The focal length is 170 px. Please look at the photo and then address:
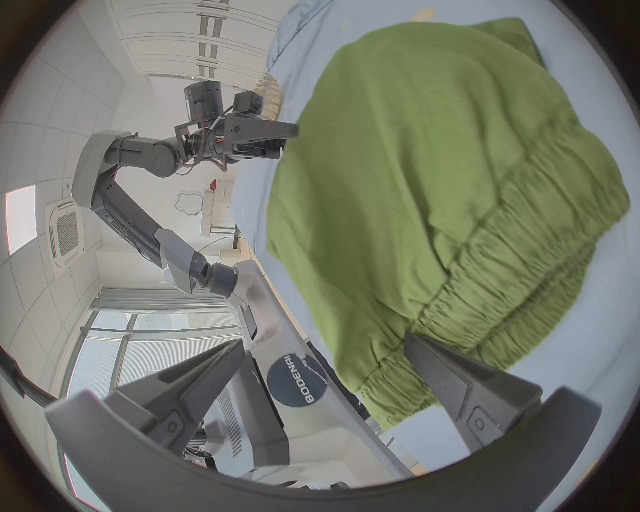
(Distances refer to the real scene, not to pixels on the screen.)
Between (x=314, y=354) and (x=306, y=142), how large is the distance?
0.273 meters

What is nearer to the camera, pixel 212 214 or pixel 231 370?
pixel 231 370

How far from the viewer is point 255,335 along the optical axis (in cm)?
30.7

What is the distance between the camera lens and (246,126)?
144 mm

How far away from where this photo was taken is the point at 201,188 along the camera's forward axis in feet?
8.871

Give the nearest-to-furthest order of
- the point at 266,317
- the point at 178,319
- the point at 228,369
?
the point at 228,369 < the point at 266,317 < the point at 178,319

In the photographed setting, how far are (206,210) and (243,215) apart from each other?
2.898 m

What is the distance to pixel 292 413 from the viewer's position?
0.497ft

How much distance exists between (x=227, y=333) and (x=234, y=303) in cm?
291.6

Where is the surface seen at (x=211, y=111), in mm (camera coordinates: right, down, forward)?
(-156, -211, 178)

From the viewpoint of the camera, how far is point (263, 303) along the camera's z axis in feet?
1.120

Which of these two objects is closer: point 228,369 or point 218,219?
point 228,369

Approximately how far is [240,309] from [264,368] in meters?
0.225

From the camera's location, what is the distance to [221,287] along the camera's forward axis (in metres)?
0.393

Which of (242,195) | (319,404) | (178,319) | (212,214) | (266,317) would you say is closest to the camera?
(319,404)

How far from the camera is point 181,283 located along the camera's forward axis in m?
0.321

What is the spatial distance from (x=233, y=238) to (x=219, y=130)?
3.670 meters

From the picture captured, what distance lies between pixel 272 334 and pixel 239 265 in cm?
25.6

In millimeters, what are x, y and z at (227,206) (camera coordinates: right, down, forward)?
(-1764, -973, 3019)

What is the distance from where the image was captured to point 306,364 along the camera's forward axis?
0.212 metres

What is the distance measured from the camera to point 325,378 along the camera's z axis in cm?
19.6

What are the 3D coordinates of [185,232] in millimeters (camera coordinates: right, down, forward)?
(-2657, -489, 2901)

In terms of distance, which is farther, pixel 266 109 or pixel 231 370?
pixel 266 109
